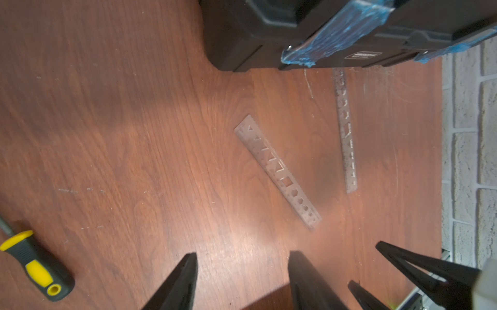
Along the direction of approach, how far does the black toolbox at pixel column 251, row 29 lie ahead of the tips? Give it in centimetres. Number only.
7.8
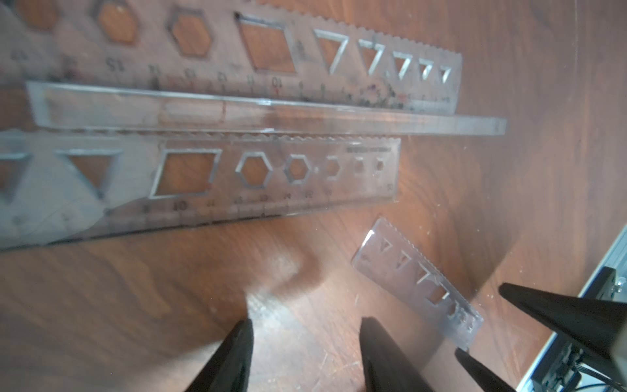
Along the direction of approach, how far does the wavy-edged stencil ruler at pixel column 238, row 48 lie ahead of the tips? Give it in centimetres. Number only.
3.2
